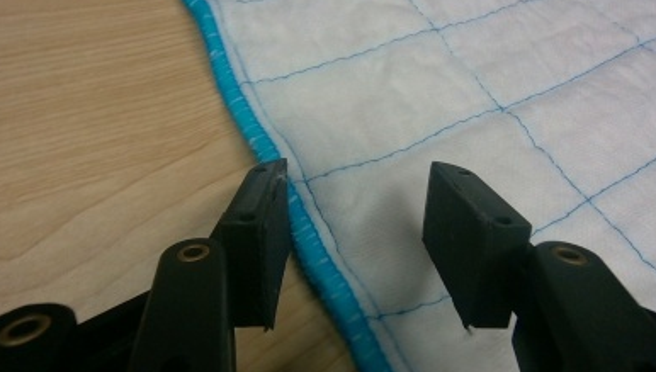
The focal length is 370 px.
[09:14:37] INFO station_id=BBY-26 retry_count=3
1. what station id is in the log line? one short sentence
The station id is BBY-26.
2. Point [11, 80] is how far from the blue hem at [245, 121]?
8.1 centimetres
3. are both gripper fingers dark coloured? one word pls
Yes
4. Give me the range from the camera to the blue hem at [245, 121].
12.5 centimetres
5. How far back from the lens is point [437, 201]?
8.6 centimetres
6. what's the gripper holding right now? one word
Nothing
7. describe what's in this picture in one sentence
Two black gripper fingers are over a white quilted cloth with blue stitching and a blue hem, lying on a light wood surface.
